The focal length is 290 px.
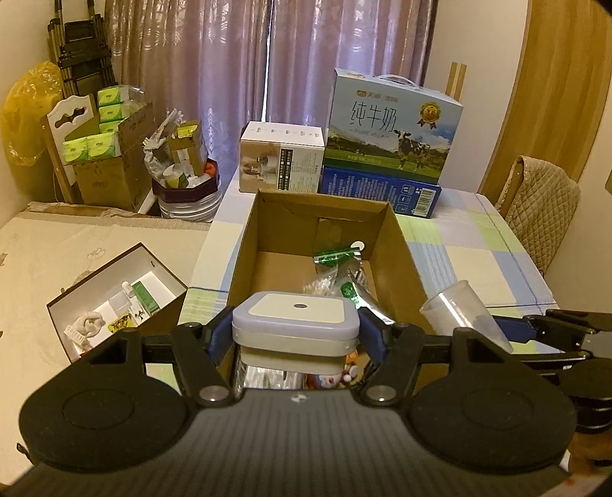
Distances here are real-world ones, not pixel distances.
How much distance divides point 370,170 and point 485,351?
56.7cm

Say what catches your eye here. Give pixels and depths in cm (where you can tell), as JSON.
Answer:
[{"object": "blue box", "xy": [379, 189], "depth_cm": 62.3}, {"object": "plastic food container", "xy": [297, 317], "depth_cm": 12.4}, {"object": "white product box", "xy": [281, 161], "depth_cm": 60.2}, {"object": "open cardboard box", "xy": [398, 252], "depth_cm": 39.0}, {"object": "padded chair", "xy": [543, 207]}, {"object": "milk carton case", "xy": [394, 126], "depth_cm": 52.8}]

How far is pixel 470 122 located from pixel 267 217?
896 millimetres

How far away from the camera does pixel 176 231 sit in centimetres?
94.2

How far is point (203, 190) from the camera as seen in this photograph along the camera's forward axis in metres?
1.126

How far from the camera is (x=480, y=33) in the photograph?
67.7 cm

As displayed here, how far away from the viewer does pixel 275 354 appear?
12.5 cm

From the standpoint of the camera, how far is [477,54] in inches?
28.93

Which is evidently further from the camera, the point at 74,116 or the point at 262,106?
the point at 262,106

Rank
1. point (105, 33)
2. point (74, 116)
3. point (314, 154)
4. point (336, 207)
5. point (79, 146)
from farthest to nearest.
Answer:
point (105, 33)
point (74, 116)
point (79, 146)
point (314, 154)
point (336, 207)

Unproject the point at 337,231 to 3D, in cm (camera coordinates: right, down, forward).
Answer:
(6.5, -1.7, 47.6)

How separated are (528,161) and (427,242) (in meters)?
0.526

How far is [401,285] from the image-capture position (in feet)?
1.202

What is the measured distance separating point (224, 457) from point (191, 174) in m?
1.194

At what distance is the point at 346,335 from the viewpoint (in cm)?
11.6

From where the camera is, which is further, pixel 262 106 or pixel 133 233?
pixel 262 106

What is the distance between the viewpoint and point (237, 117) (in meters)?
1.530

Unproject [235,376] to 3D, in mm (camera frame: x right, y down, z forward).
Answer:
(-66, 139, 268)
